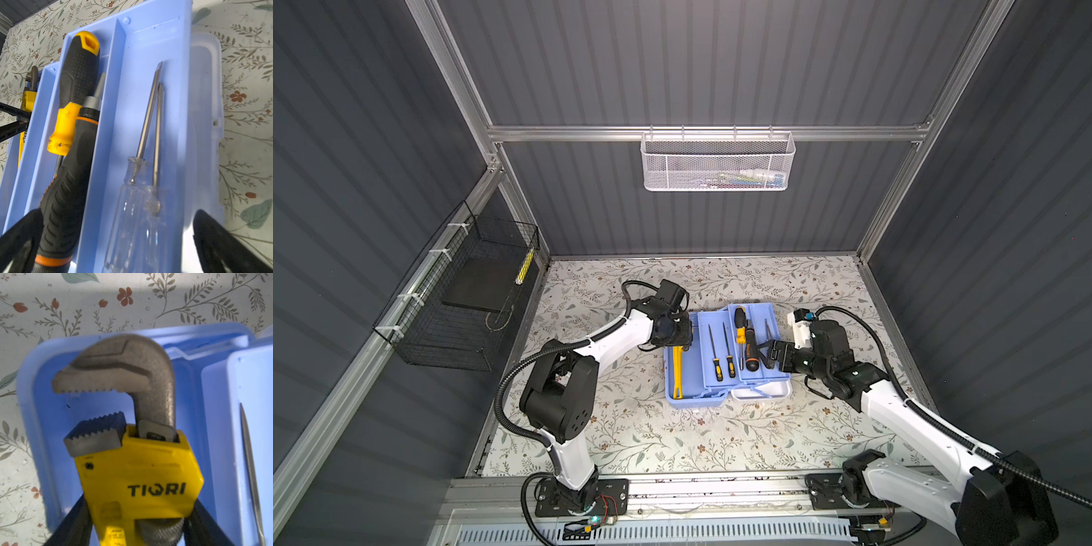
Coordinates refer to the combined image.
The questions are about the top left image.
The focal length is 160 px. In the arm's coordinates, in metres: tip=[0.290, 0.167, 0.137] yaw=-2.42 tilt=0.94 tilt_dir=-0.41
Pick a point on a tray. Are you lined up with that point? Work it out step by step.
Tray: pixel (144, 44)
Spot straight below the gripper: (167, 203)
Gap right in the picture ≈ 0.014 m, after correcting for the viewing angle (in raw pixels, the point is left of the landing spot)
Gap up in the picture ≈ 0.151 m
Picture right, in the arm's axes = (cos(yaw), sin(yaw)) = (cos(-2.42), sin(-2.42)) = (-0.751, -0.661)
Picture up, in the arm's axes = (-sin(yaw), cos(yaw)) = (0.661, -0.751)
Move = gap right · picture right + gap up · picture up = 0.014 · (-0.751, -0.661) + 0.151 · (0.661, -0.751) = (0.089, -0.123) m
Goal = tip + move = (0.290, 0.167) + (0.089, -0.123) = (0.379, 0.044) m
Length of the move = √(0.089² + (-0.123)²) = 0.152 m
Lined up (within 0.02 m)? 0.152 ≥ 0.02, so no
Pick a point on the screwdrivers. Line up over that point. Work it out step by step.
Screwdrivers: pixel (78, 71)
Spot straight below the gripper: (167, 203)
Gap right in the picture ≈ -0.044 m
Gap up in the picture ≈ 0.118 m
Picture right, in the arm's axes = (cos(yaw), sin(yaw)) = (cos(-2.42), sin(-2.42)) = (-0.751, -0.661)
Picture up, in the arm's axes = (-sin(yaw), cos(yaw)) = (0.661, -0.751)
Move = gap right · picture right + gap up · picture up = -0.044 · (-0.751, -0.661) + 0.118 · (0.661, -0.751) = (0.111, -0.060) m
Goal = tip + move = (0.290, 0.167) + (0.111, -0.060) = (0.401, 0.107) m
Length of the move = √(0.111² + (-0.060)²) = 0.126 m
Already lined up (within 0.02 m)? 0.126 ≥ 0.02, so no
